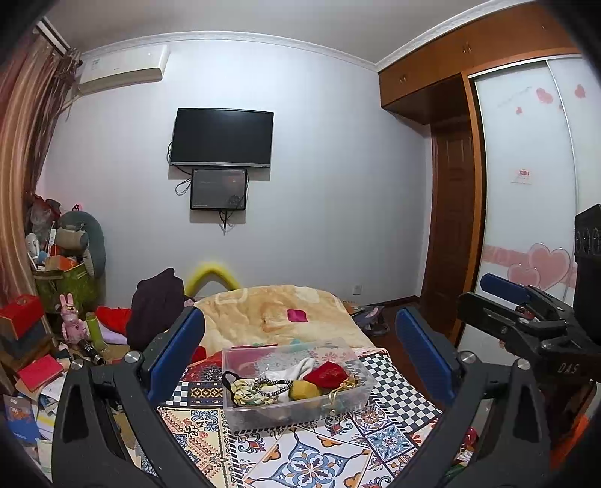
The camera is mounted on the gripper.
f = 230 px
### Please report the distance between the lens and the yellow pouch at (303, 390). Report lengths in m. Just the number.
0.30

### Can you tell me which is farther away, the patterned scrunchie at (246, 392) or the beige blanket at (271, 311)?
beige blanket

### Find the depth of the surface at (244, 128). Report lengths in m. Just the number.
1.47

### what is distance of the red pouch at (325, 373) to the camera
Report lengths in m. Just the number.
0.36

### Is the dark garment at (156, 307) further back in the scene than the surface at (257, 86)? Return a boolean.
false

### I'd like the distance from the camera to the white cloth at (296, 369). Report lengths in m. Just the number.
0.37

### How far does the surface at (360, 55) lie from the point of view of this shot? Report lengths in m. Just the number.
1.64

